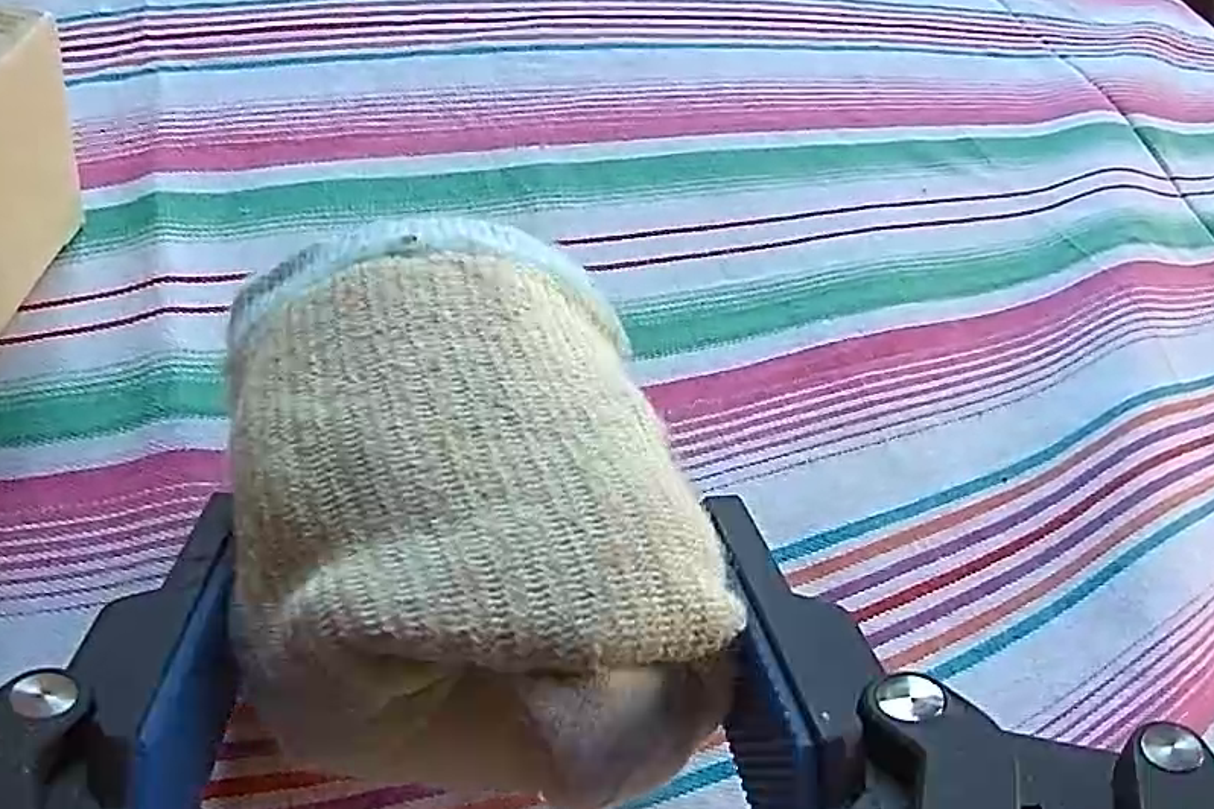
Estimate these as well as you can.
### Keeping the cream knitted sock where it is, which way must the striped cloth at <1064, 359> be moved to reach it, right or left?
left

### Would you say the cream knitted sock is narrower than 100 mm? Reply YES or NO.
YES

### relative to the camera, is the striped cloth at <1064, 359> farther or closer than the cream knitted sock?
farther

